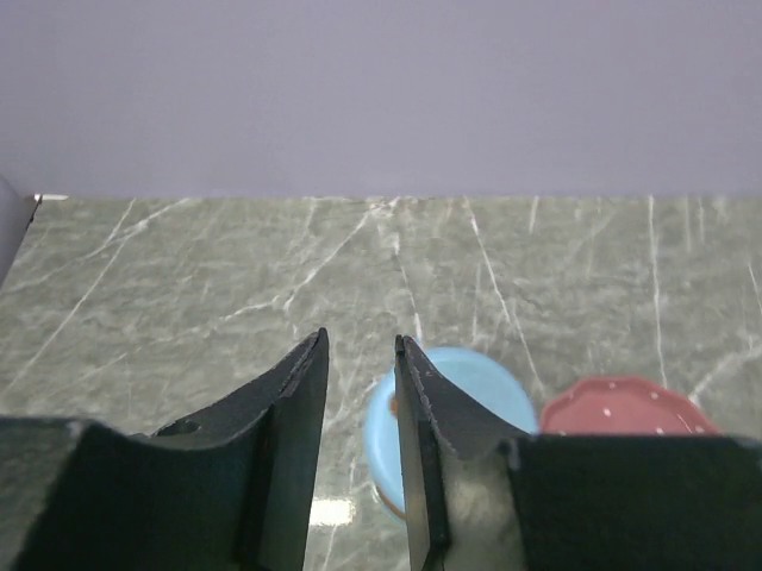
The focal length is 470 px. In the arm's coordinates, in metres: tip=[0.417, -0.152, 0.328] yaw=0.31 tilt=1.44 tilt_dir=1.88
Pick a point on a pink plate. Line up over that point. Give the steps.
Pink plate: at (601, 405)
Where the gripper would land: (359, 495)
Error right in the picture ≈ 0.231 m
Error up in the picture ≈ 0.082 m
Picture right, in the arm's axes = (cos(yaw), sin(yaw)) = (cos(0.31), sin(0.31)) = (0.952, 0.305)
Picture up, in the arm's axes = (-sin(yaw), cos(yaw)) = (-0.305, 0.952)
Move = error right * picture right + error up * picture up = 0.231 * (0.952, 0.305) + 0.082 * (-0.305, 0.952) = (0.195, 0.149) m
New position = tip + move = (0.417, -0.152) + (0.195, 0.149) = (0.612, -0.003) m
Length of the move = sqrt(0.195^2 + 0.149^2) = 0.245 m
Lined up to begin with (within 0.02 m)? 0.245 >= 0.02, so no
